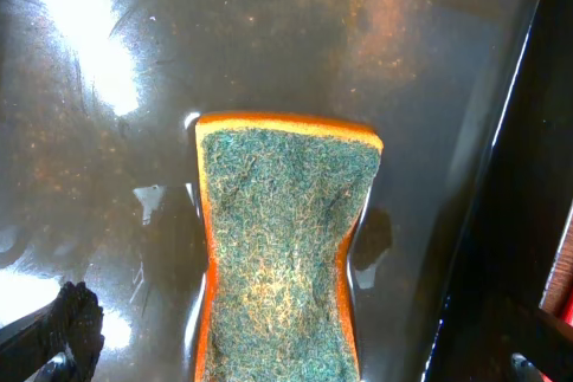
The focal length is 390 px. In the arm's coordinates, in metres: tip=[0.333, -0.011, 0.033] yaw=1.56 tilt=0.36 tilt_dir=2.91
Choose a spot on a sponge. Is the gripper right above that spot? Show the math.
Sponge: pixel (288, 166)
Where the gripper would land: (285, 278)
Offset right in the image ~ 0.000 m
Offset up in the image ~ 0.034 m
Image right, in the arm's axes = (cos(yaw), sin(yaw)) = (cos(1.56), sin(1.56)) = (0.011, 1.000)
Image up, in the arm's axes = (-sin(yaw), cos(yaw)) = (-1.000, 0.011)
Move = offset right * image right + offset up * image up = 0.000 * (0.011, 1.000) + 0.034 * (-1.000, 0.011) = (-0.034, 0.000) m
Target = tip + move = (0.333, -0.011) + (-0.034, 0.000) = (0.299, -0.011) m
Distance to move = sqrt((-0.034)**2 + 0.000**2) = 0.034 m
Lined up (within 0.02 m)? 0.034 >= 0.02, so no
